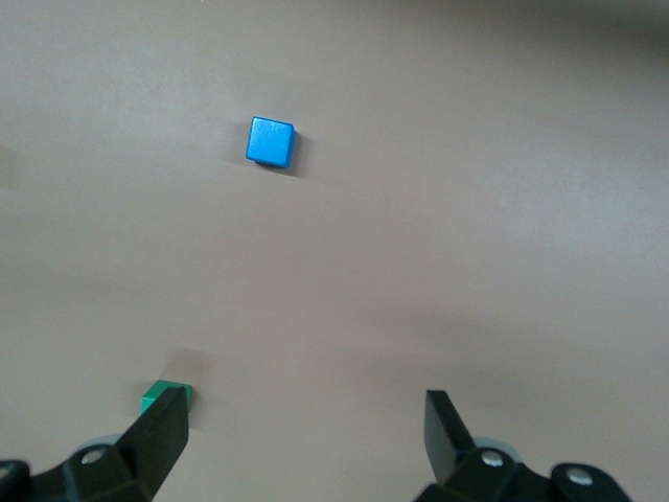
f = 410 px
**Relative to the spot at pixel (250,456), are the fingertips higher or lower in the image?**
higher

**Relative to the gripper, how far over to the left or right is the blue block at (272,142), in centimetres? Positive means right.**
-6.4

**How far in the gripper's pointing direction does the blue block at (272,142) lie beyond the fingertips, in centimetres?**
34.4

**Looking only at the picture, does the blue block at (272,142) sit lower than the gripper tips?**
no

